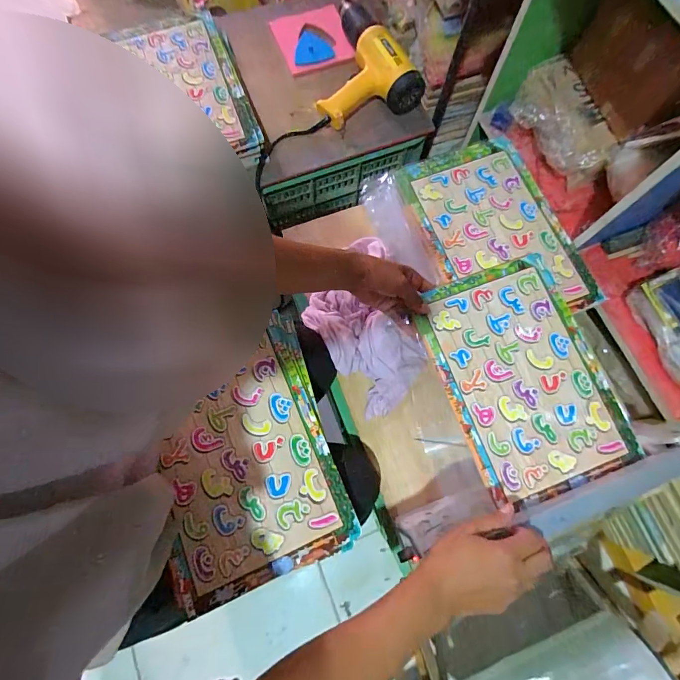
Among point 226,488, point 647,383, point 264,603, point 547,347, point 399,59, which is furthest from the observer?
point 264,603

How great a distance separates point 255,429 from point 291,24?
82.4cm

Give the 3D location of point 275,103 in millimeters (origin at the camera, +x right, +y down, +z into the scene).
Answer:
(-125, -456, 746)

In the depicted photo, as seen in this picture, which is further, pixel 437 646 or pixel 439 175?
pixel 437 646

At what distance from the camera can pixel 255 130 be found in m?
0.653

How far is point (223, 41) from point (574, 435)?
86.3 cm

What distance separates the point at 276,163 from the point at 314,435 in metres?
0.512

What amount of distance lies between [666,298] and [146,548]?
2.330ft

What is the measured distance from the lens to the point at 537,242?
0.600 m

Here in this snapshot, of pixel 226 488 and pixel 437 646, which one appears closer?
pixel 226 488

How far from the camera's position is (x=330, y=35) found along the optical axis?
78.6cm

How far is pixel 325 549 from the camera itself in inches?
17.60

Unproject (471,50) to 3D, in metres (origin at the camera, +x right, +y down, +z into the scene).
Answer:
(0.298, -0.656, 0.875)

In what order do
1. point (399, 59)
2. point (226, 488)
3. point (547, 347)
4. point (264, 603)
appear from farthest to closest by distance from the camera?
point (264, 603) → point (399, 59) → point (547, 347) → point (226, 488)

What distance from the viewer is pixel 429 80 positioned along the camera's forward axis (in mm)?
914

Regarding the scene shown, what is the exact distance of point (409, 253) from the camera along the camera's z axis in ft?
2.033

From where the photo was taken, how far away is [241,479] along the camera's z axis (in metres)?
0.459

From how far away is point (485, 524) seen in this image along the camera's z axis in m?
0.412

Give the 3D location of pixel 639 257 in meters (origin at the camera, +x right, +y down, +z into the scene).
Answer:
(0.465, -0.128, 0.599)

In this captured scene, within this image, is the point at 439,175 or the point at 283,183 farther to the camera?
the point at 283,183

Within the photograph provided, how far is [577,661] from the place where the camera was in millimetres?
587

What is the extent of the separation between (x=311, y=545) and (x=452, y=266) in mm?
428
